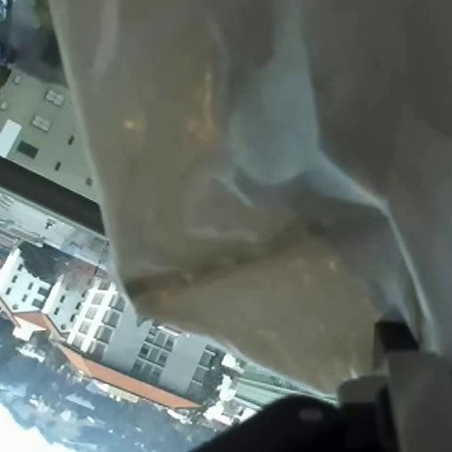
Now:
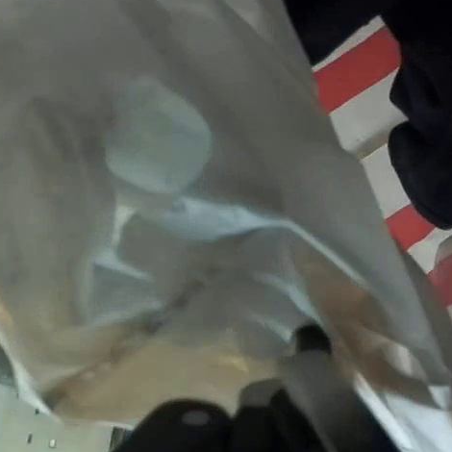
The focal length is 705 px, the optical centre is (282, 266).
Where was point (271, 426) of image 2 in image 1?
on the gripper
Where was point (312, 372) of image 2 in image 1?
on the gripper
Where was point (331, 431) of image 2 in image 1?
on the gripper
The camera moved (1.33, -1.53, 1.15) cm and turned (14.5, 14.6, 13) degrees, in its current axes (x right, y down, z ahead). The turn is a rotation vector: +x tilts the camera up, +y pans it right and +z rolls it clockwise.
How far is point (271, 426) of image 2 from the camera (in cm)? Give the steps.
In image 1: it moves with the camera, so can't triangulate
Depth: about 12.3 cm
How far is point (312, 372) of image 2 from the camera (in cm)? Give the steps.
In image 1: it moves with the camera, so can't triangulate
Depth: about 13.5 cm
